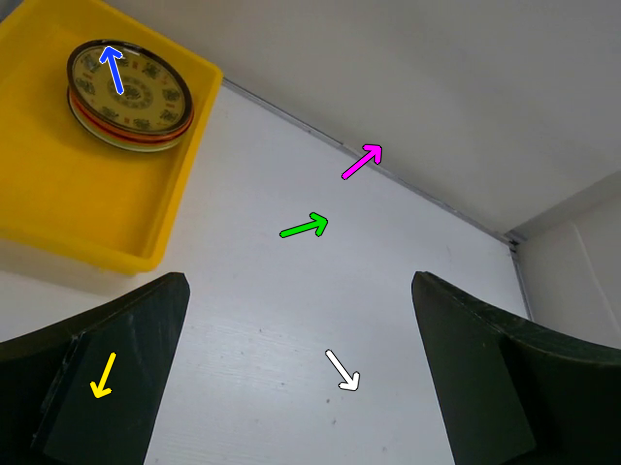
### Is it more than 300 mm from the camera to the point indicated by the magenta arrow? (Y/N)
Y

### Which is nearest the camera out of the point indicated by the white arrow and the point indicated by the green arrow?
point indicated by the white arrow

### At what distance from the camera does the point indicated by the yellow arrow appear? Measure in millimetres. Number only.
88

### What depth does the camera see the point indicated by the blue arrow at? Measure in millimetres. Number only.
495

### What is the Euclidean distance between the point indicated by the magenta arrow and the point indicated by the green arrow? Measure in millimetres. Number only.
263

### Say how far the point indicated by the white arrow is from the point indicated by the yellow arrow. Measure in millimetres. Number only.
489

